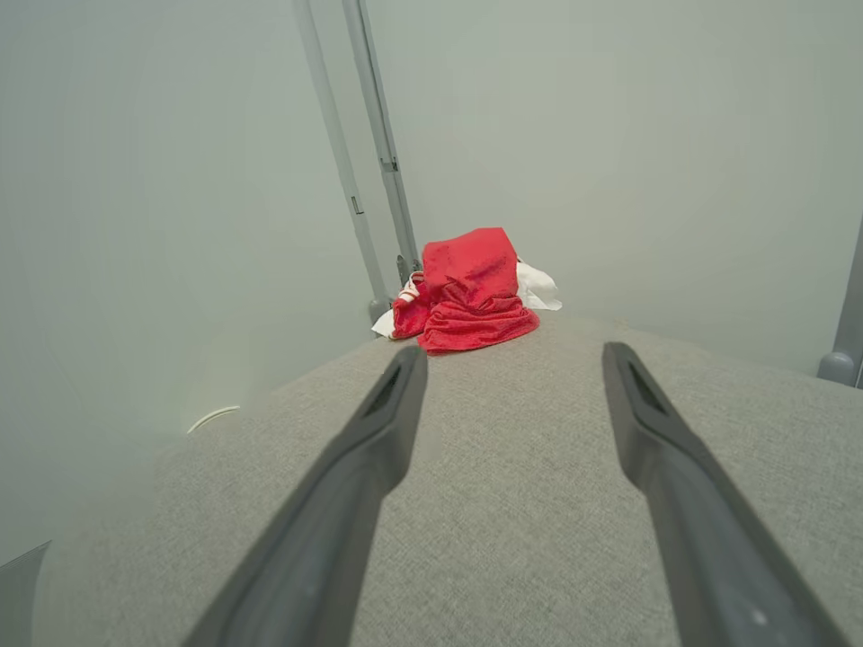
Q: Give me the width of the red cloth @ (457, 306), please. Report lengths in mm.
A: The red cloth @ (457, 306): about 149 mm.
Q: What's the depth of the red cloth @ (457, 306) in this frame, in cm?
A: The depth is 46.8 cm.
